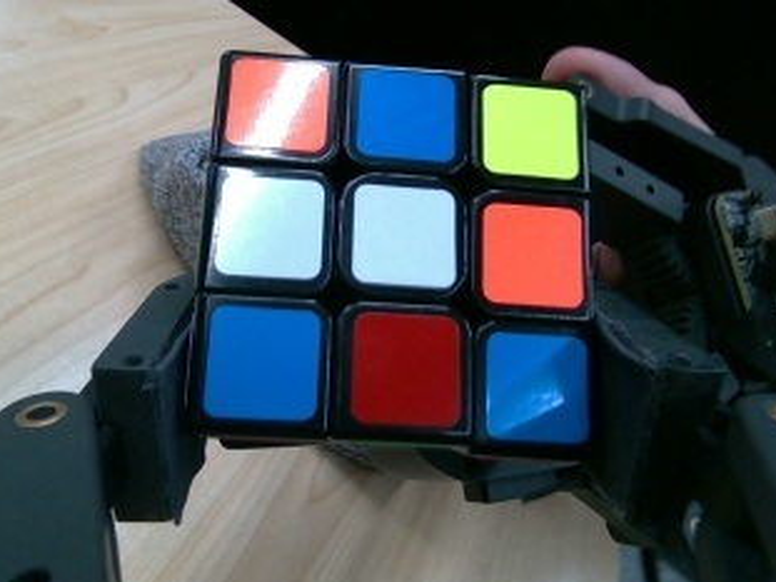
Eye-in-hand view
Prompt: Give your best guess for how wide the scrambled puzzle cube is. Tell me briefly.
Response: The scrambled puzzle cube has a width of 6.2 centimetres.

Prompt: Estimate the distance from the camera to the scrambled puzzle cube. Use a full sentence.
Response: The camera sees the scrambled puzzle cube at a depth of 8.5 centimetres.

